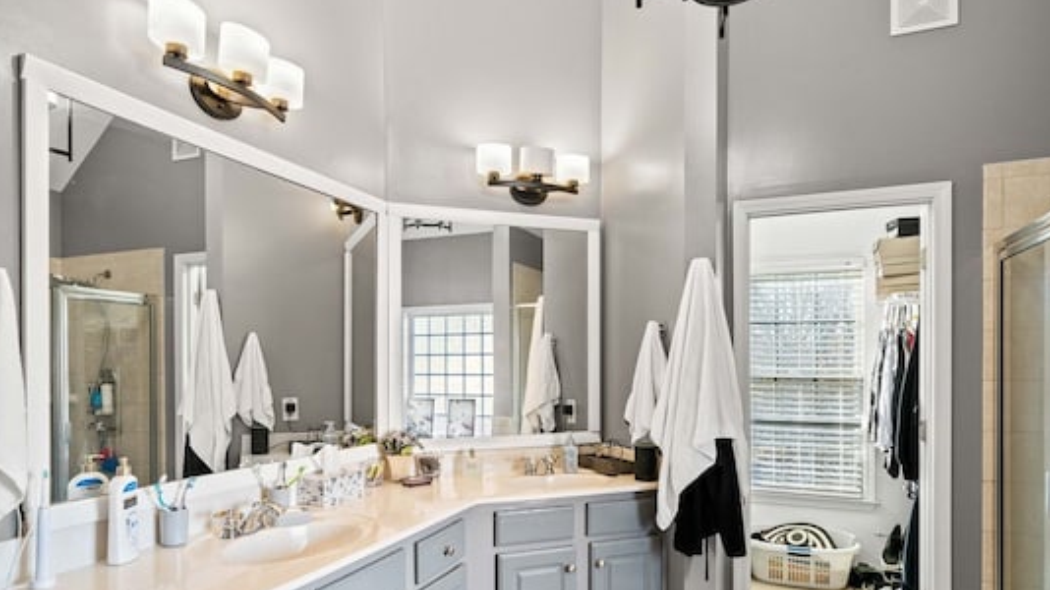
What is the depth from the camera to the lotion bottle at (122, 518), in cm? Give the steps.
Opposite edges: (123, 458), (122, 565)
Actual span parallel to the image plane ≈ 27.9 cm
Span in pixels = √((123 − 122)² + (565 − 458)²) = 107 px
Focal length ≈ 640 px
Distance from the camera = focal length × actual span / span in pixels = 640 × 27.9 / 107 = 166.9 cm
